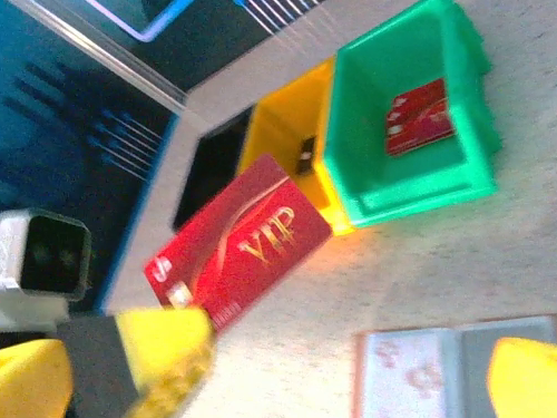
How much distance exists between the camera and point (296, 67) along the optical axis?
66.3 cm

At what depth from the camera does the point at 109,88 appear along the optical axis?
921 mm

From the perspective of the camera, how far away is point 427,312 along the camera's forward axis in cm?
32.7

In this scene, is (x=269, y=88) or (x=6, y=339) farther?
(x=269, y=88)

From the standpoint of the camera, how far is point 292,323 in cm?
42.1

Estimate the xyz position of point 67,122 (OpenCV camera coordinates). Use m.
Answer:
(-0.417, -0.172, 0.848)

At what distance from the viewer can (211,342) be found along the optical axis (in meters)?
0.191

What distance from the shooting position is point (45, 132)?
32.06 inches

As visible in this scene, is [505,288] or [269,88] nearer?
[505,288]

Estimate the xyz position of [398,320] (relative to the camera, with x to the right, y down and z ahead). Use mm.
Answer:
(93, 87, 341)

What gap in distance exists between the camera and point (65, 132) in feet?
2.758

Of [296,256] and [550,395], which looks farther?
[296,256]

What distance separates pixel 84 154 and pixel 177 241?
0.742 m

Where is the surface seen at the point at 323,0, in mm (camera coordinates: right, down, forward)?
(74, -342, 706)

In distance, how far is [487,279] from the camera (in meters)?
0.305

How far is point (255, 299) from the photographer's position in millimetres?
189

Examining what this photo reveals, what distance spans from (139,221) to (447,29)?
0.668 m

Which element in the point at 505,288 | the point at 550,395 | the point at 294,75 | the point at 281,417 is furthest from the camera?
the point at 294,75

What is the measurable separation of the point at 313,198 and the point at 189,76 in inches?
23.66

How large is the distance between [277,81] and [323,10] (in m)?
0.136

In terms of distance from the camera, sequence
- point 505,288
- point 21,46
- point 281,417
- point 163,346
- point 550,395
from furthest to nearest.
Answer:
point 21,46 > point 281,417 > point 505,288 > point 163,346 > point 550,395

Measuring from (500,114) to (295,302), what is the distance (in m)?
0.249

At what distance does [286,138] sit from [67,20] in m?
0.618
